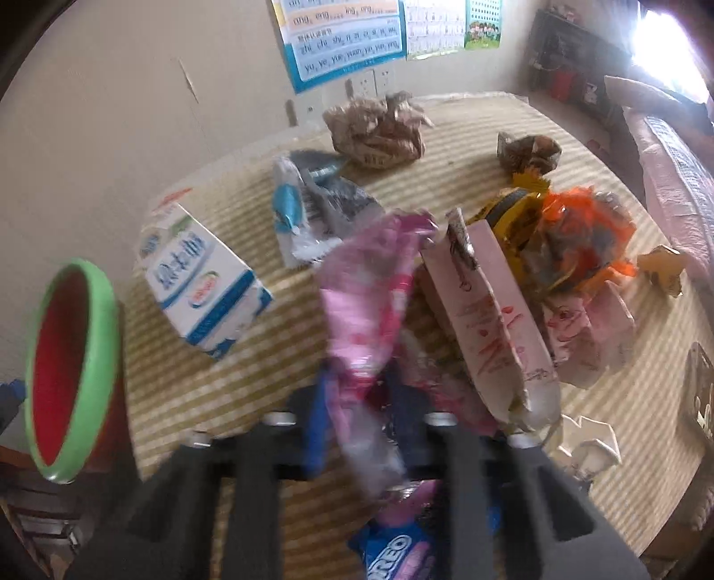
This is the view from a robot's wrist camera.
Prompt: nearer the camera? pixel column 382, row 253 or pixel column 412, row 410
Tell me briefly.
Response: Pixel column 412, row 410 is the nearer one.

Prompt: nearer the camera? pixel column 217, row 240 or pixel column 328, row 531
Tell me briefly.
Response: Pixel column 328, row 531 is the nearer one.

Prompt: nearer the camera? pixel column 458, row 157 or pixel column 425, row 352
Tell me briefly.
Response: Pixel column 425, row 352 is the nearer one.

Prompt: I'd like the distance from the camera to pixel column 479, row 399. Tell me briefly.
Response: Around 11 cm.

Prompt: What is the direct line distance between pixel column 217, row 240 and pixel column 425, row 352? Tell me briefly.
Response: Around 12 cm.

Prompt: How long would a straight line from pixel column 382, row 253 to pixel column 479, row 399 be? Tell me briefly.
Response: The distance is about 8 cm.

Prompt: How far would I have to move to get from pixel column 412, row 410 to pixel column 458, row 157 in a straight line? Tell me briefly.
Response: That's roughly 21 cm.

